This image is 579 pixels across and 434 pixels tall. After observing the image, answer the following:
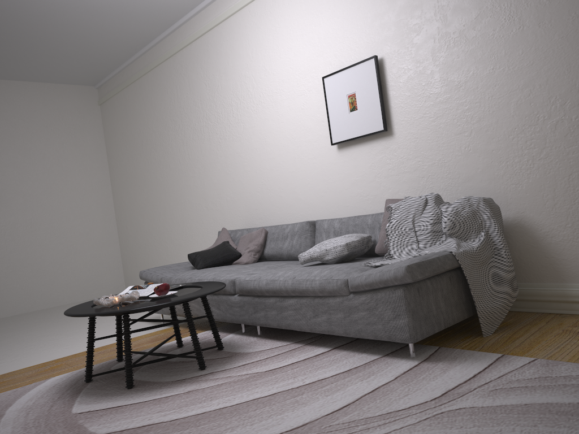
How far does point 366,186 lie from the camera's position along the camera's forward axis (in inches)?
159

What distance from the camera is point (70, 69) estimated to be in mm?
6856

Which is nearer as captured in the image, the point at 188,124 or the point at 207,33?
the point at 207,33

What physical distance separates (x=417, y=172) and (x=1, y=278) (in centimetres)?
585

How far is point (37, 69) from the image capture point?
6685 millimetres

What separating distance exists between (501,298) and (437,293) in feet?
1.53

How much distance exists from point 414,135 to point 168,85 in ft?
12.1

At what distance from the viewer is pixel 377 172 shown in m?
3.95

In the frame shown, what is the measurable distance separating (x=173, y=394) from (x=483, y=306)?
170cm

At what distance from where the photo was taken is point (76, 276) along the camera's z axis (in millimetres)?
7311

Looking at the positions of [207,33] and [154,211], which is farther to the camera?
[154,211]

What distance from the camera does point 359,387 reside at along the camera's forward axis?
7.31ft

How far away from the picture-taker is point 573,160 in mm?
2895

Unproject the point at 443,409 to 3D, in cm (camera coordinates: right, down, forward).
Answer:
(50, 72, 187)

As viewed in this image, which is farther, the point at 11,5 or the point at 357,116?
the point at 11,5

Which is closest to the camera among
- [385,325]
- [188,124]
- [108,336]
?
[385,325]

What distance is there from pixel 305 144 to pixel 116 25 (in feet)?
9.34

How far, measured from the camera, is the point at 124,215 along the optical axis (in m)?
7.52

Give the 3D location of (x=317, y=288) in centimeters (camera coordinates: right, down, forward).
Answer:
(5, 41, 287)

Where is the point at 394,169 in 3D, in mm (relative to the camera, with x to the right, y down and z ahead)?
(648, -369, 3824)

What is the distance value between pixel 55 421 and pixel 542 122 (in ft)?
10.0

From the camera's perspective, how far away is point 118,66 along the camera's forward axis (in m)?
7.01

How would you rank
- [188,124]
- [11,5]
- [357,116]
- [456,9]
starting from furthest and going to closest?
[188,124]
[11,5]
[357,116]
[456,9]
